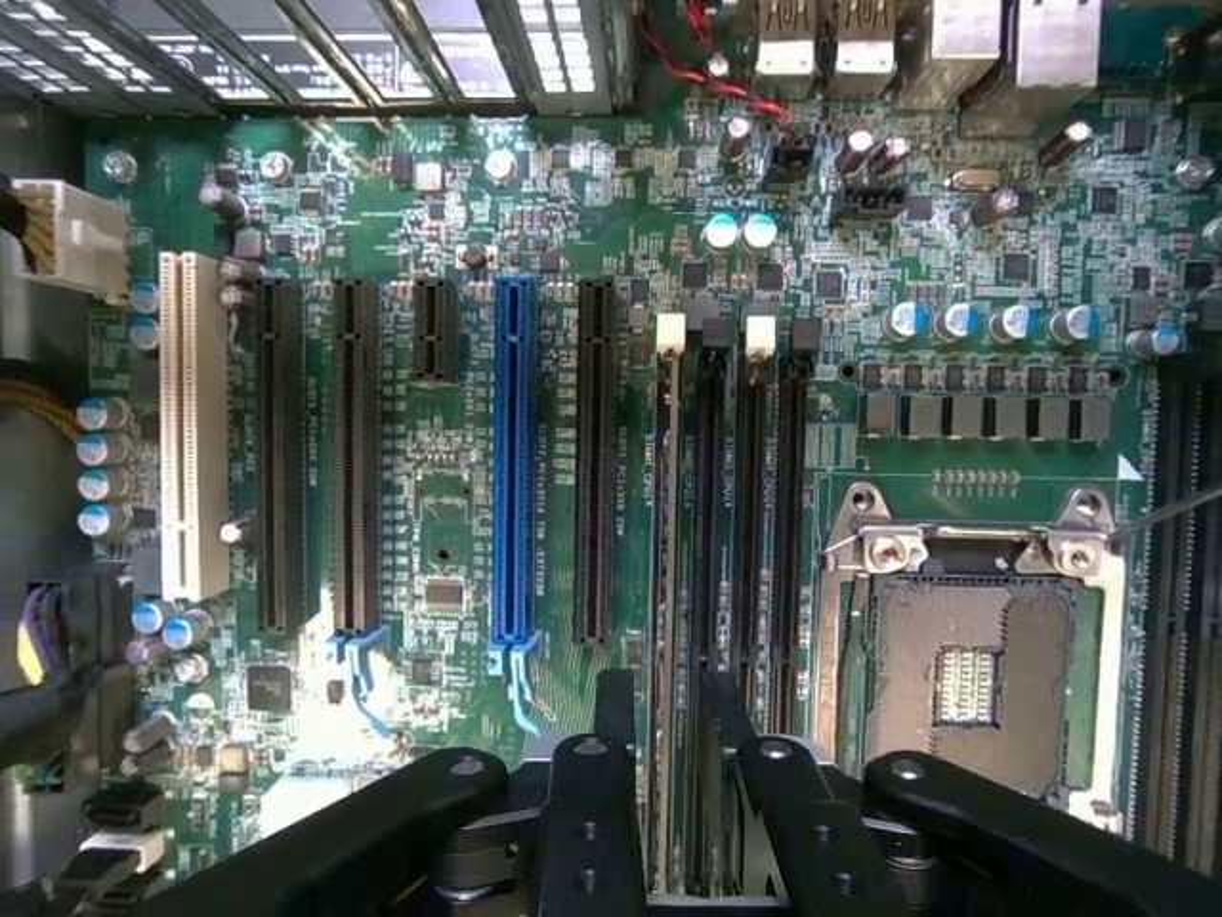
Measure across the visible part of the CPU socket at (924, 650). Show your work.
Actual span ~ 7.7 cm
Opposite edges: (813, 645), (1121, 659)
Span in the image = sqrt((1121 - 813)**2 + (659 - 645)**2) = 308 px
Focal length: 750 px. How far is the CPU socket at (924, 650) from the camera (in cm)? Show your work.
Distance = focal length * actual span / span in the image = 750 * 7.7 / 308 = 18.8 cm
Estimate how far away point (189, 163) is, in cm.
19.3
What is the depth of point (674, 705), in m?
0.19
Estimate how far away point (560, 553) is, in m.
0.19
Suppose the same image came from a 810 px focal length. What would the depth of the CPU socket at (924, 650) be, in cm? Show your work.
Distance = focal length * actual span / span in the image = 810 * 7.7 / 308 = 20.2 cm
